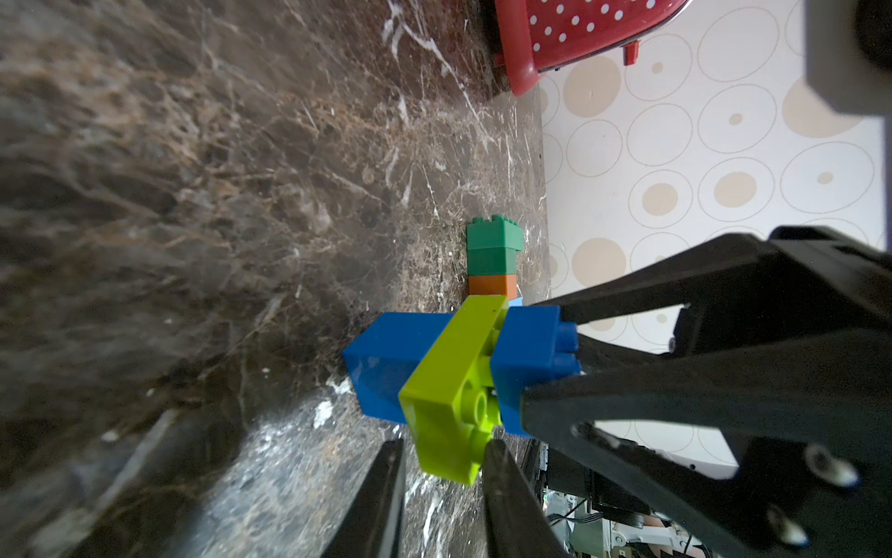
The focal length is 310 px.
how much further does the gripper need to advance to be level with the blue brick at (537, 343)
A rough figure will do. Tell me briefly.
Still 2 cm.
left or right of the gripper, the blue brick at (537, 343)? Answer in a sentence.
That's right.
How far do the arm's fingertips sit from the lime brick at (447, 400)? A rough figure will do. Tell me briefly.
roughly 2 cm
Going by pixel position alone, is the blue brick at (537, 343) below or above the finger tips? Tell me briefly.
In the photo, the blue brick at (537, 343) is above the finger tips.
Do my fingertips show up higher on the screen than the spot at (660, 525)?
Yes.
